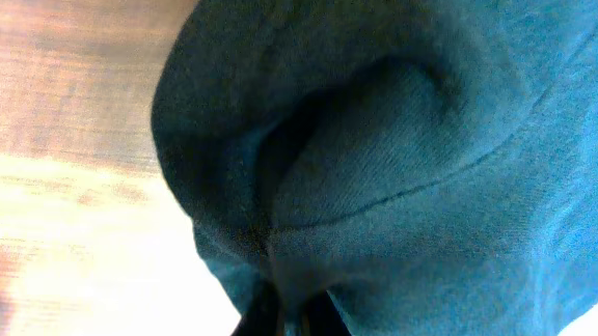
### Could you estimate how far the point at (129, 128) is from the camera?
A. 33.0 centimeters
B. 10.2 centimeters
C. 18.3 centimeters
B.

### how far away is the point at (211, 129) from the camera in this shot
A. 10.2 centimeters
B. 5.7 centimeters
A.

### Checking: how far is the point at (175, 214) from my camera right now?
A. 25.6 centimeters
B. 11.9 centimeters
B.

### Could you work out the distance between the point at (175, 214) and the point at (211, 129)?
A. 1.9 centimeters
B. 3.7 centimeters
B.

